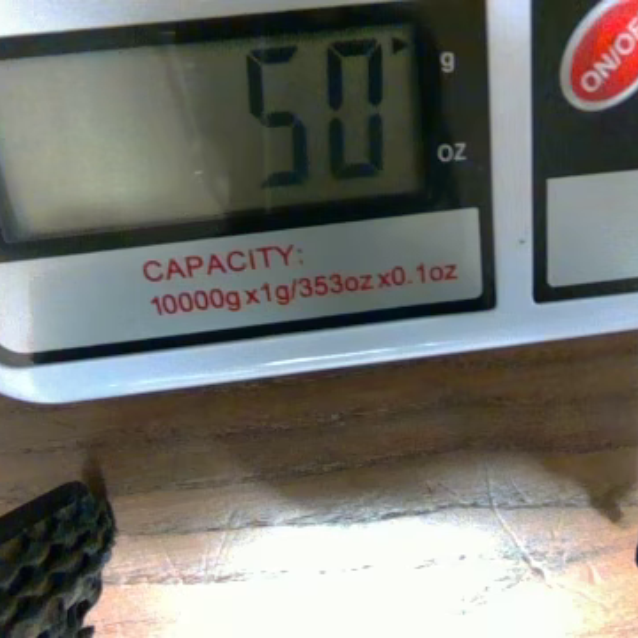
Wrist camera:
the white digital scale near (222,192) target offset from fingertips	Left: 2 cm, up: 5 cm, forward: 0 cm.
tool tip to the display	7 cm.
